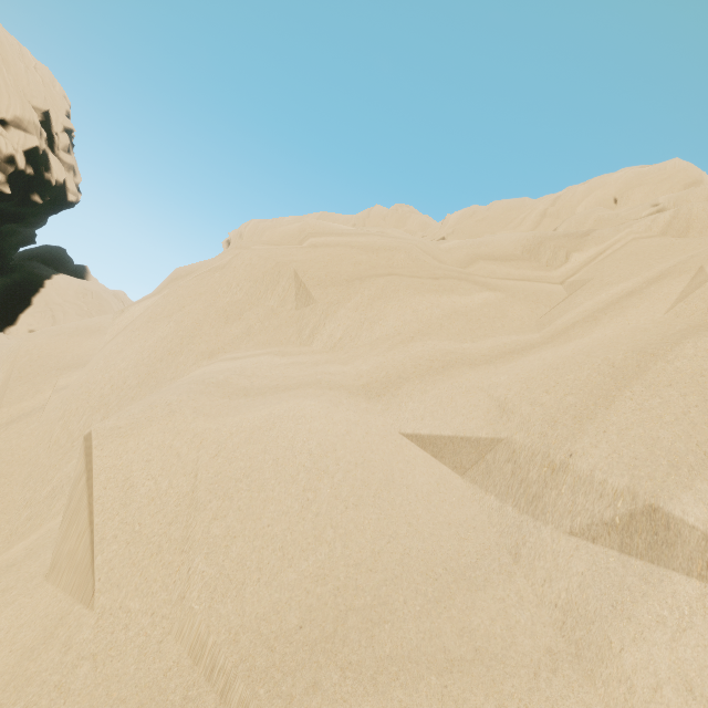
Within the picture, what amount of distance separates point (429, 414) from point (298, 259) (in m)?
3.13

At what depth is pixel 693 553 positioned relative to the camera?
1394 millimetres

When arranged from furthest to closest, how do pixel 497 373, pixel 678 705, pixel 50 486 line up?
pixel 50 486 → pixel 497 373 → pixel 678 705

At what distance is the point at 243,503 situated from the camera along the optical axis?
1883mm

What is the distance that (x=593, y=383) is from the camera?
2203 millimetres

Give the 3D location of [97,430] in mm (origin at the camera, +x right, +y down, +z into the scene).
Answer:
(-1623, 487, 2244)

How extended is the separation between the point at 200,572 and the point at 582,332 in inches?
129

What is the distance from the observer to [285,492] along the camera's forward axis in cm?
196

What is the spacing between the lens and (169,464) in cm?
208

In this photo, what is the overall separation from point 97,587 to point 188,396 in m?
1.16

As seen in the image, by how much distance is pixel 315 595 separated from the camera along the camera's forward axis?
1.58 meters

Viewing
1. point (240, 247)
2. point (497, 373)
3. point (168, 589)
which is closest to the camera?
point (168, 589)

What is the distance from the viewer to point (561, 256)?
19.0 feet

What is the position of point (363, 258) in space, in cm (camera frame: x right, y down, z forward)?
(14, -138, 509)

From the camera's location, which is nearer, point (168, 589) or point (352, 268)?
point (168, 589)

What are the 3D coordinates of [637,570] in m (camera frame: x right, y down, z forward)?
(1.17, 0.90, 1.47)

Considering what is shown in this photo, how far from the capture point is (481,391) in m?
2.60

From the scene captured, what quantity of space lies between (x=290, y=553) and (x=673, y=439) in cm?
191

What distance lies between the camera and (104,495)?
6.47 feet

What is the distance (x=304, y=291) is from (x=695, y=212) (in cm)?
591

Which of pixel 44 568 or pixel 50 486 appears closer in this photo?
pixel 44 568

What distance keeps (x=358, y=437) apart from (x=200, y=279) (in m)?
3.72

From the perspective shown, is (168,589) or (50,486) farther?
(50,486)
